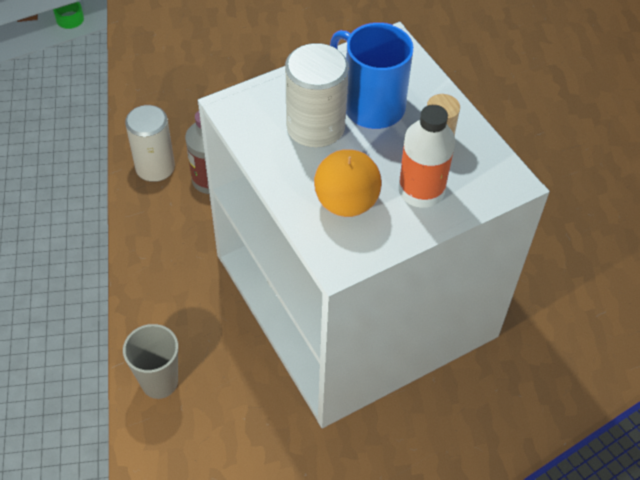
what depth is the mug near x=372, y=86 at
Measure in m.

Approximately 1.13m.

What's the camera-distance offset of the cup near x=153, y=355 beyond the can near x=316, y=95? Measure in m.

Around 0.27m deeper.

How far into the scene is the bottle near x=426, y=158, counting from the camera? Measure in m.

The depth is 1.05m.

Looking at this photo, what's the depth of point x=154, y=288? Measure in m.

About 1.47m from the camera.

